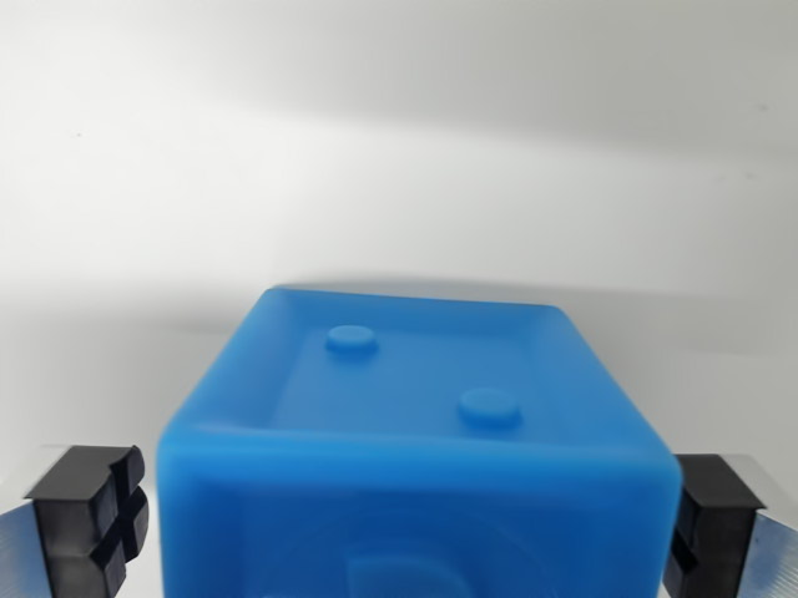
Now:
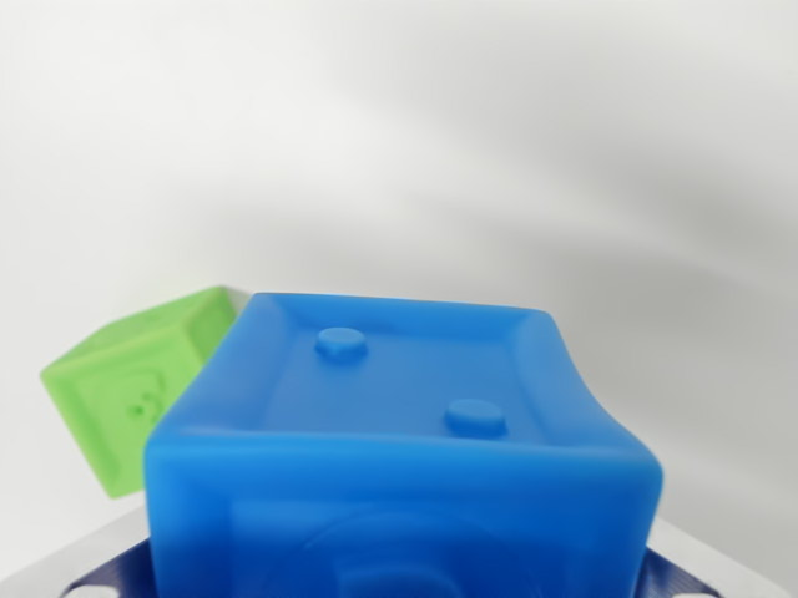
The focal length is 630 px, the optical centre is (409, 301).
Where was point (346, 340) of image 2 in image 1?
moved
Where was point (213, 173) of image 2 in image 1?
out of view
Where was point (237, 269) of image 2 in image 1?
out of view
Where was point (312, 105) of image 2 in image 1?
out of view
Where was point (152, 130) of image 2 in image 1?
out of view
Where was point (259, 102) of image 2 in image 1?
out of view
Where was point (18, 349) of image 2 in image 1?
out of view
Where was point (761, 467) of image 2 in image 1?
out of view
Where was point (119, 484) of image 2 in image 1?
out of view
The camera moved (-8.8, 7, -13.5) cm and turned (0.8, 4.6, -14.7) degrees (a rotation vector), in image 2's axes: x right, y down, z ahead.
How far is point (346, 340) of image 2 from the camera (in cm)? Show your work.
In image 1: it moved, so can't triangulate
Depth by eye ≈ 9.1 cm
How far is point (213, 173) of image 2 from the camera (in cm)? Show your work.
In image 1: out of view, so can't triangulate
Depth by eye ≈ 25.1 cm
